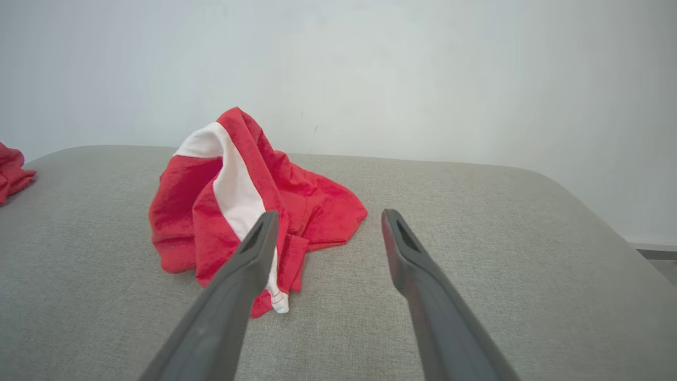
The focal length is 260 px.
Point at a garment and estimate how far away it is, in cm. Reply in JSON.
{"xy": [231, 179], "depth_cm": 22.1}
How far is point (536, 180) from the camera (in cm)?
45.9
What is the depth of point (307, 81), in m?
0.597
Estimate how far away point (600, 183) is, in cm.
63.1
